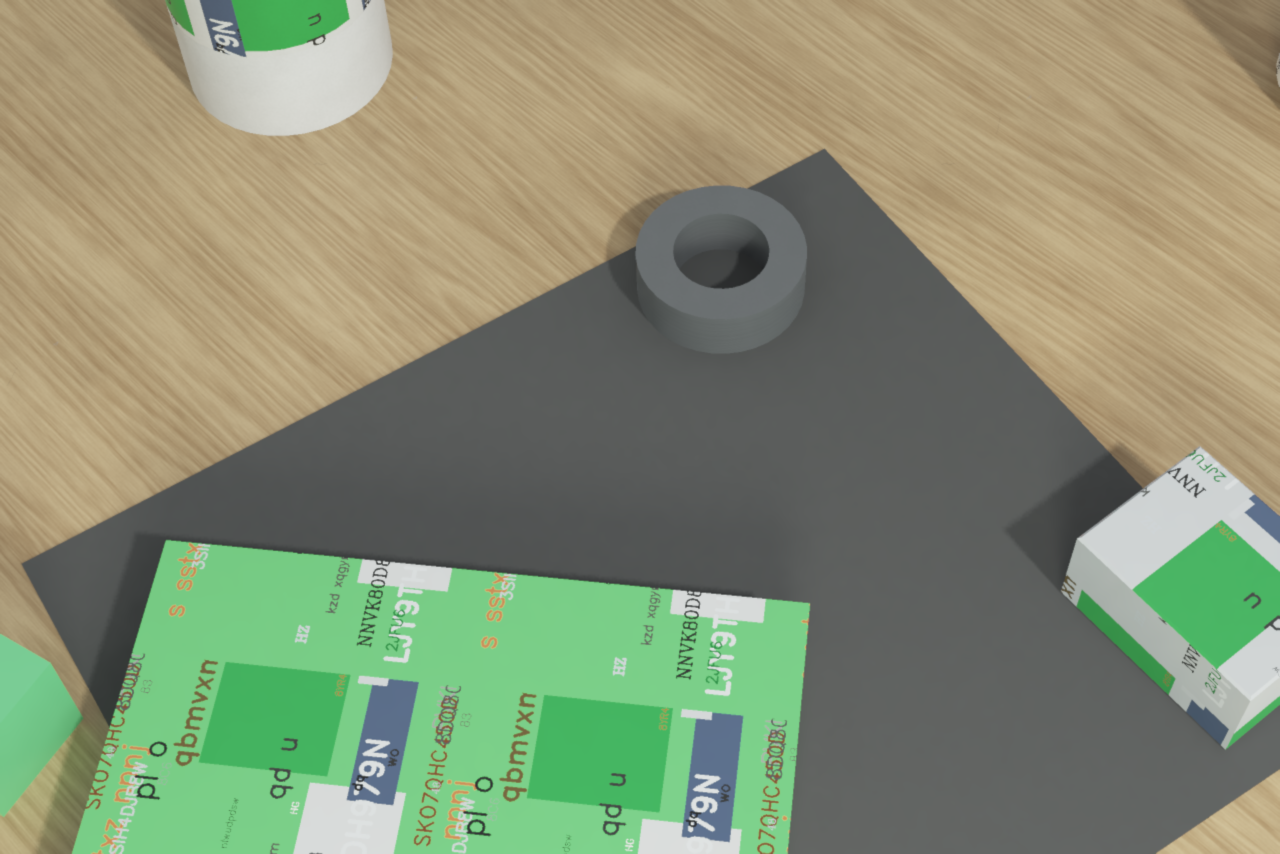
Along the camera's viewing axis, the box near (1191, 592) is 56.8 cm out.
Comparing the surface at (428, 661) and the surface at (157, 163), the more distant object is the surface at (157, 163).
The real-world distance between the surface at (1131, 534) and the box near (1191, 592) is approximately 2.4 cm.
Relative to the camera, the surface at (145, 794) sits at a depth of 54.5 cm.
The estimated depth of the surface at (332, 759) from the camera is 54.9 cm.
